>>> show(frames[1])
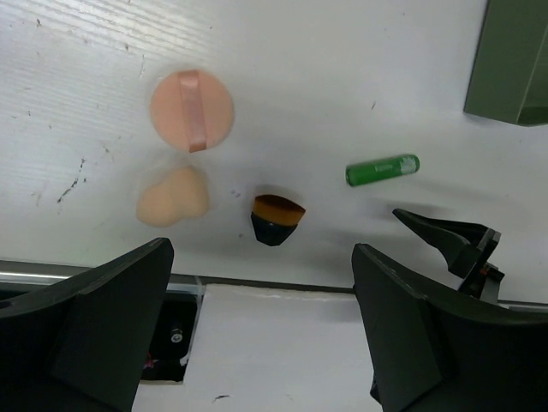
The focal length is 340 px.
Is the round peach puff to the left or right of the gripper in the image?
left
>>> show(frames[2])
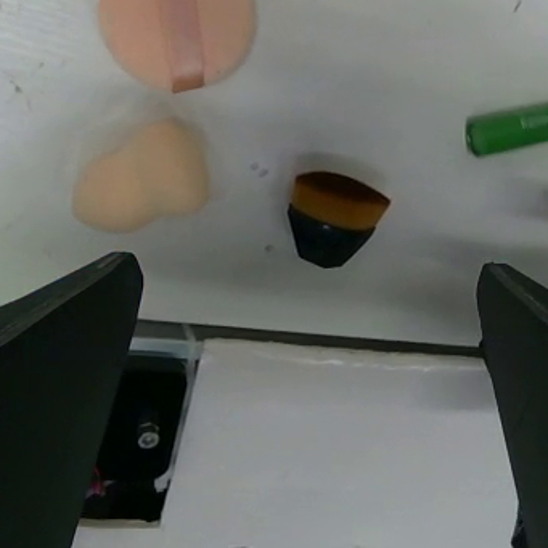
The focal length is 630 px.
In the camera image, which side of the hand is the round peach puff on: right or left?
left
